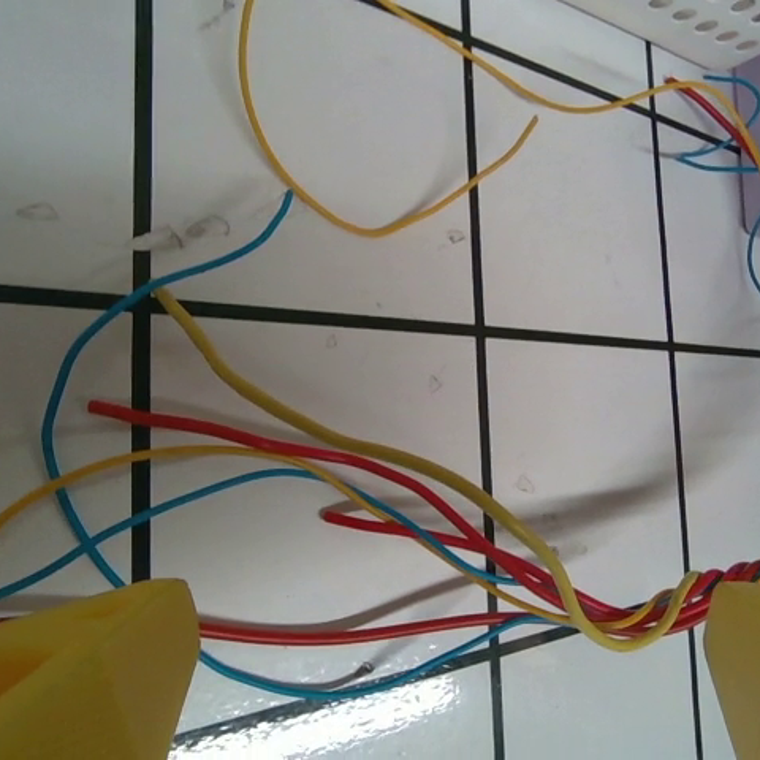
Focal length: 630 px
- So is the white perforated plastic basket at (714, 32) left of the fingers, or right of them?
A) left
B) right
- B
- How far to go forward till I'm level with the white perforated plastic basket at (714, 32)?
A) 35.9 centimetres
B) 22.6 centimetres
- B
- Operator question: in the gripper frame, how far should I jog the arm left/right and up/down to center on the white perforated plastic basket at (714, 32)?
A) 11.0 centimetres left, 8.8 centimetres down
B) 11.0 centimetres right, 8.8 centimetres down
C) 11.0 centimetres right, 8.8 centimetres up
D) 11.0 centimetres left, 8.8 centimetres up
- C
